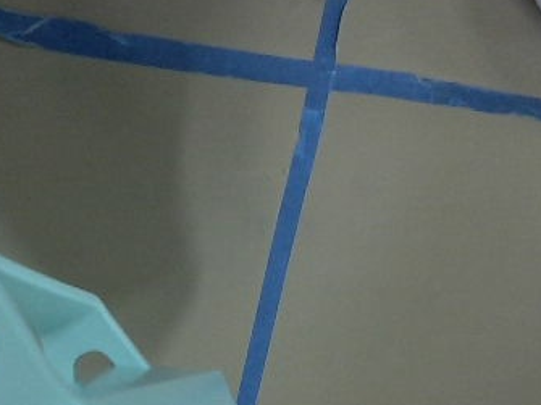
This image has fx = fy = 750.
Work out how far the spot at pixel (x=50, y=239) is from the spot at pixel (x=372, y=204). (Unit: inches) about 5.3 inches
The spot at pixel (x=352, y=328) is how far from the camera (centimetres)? about 33.9 centimetres
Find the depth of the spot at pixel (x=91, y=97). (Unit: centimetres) about 25.0 centimetres
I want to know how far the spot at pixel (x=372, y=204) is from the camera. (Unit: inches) about 12.6 inches
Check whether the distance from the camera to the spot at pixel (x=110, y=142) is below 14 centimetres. no
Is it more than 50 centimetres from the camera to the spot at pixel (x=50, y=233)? no
